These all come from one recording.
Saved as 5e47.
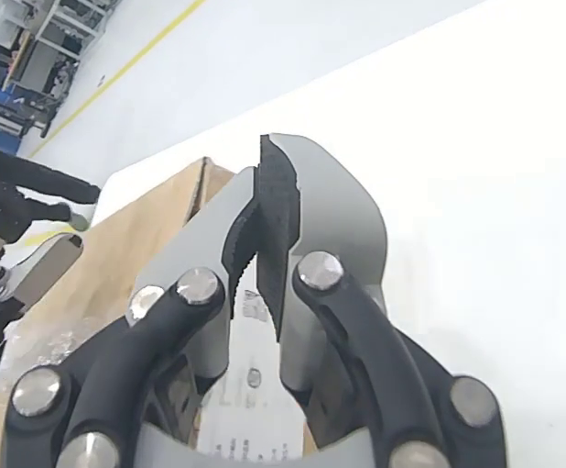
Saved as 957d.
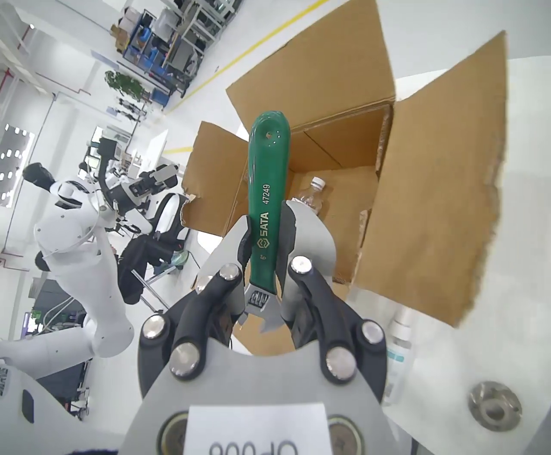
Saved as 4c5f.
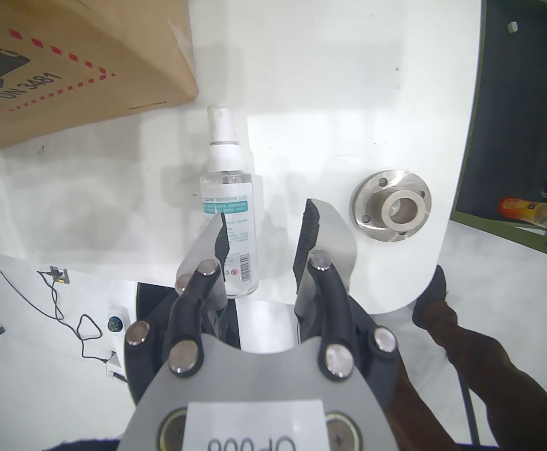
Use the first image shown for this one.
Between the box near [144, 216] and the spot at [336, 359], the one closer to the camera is the spot at [336, 359].
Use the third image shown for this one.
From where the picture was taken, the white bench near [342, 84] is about 14.7 cm away.
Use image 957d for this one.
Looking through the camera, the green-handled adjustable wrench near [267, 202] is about 11.8 cm away.
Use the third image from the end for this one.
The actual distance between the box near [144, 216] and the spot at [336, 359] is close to 25.6 cm.
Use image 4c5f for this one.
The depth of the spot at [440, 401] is 89.3 cm.
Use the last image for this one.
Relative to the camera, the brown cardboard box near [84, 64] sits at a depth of 9.2 cm.
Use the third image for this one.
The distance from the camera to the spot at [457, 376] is 85.4 cm.
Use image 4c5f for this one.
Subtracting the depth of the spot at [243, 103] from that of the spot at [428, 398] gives 73.7 cm.
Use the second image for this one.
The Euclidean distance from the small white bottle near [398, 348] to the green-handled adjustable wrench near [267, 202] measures 30.8 cm.
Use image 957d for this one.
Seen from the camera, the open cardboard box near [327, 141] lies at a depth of 37.7 cm.
